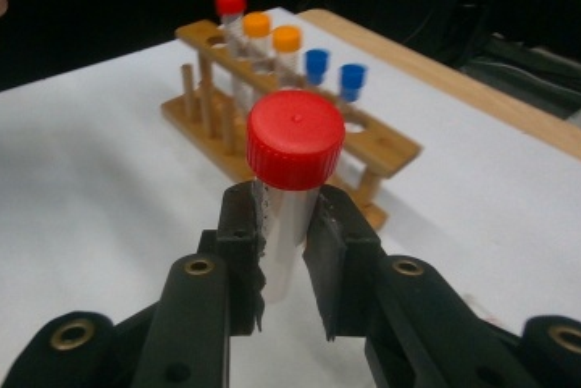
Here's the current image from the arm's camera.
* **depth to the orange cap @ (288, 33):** 23.6 centimeters
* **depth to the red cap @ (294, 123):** 6.2 centimeters
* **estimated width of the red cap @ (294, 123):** 1.7 centimeters
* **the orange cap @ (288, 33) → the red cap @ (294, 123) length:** 19.9 centimeters
